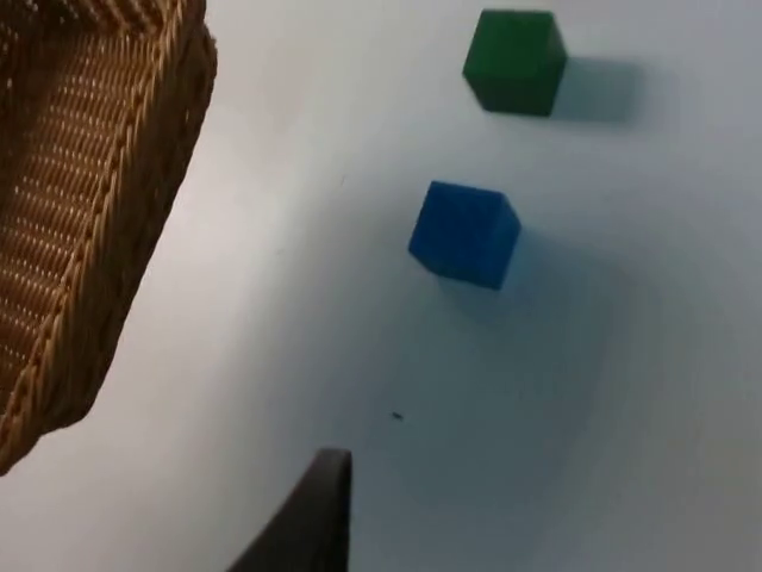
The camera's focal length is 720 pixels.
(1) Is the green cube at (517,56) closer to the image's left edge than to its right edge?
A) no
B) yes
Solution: A) no
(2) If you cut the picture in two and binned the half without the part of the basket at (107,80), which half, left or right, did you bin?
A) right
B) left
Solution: A) right
